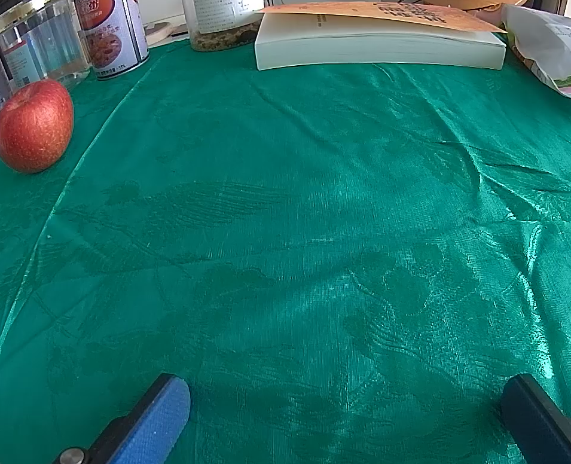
estimated depth of the spot at (216, 445) = 4.4 inches.
the spot at (216, 445)–the spot at (498, 403) distance = 4.0 inches.
the spot at (465, 66) depth = 11.2 inches.
farther from lens, the spot at (542, 173) or the spot at (394, 454) = The spot at (542, 173).
